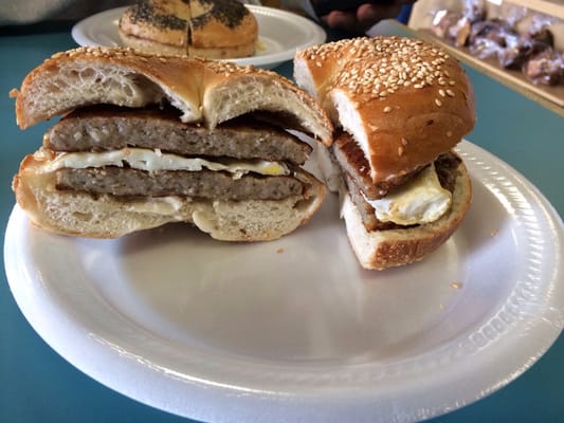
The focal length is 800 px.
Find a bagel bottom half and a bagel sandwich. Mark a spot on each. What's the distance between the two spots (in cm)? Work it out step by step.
Bagel bottom half: at (159, 209), depth ≈ 33.0 cm
Bagel sandwich: at (166, 146), depth ≈ 32.0 cm
Offset in the image plane ≈ 2.6 cm
Depth offset = 33.0 − 32.0 = 1.0 cm
Straight-line distance = √(offset in the image plane² + depth offset²) = √(2.6² + 1.0²) = 2.8 cm
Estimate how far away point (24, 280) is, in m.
0.29
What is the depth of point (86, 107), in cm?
32.0
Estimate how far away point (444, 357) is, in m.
0.27
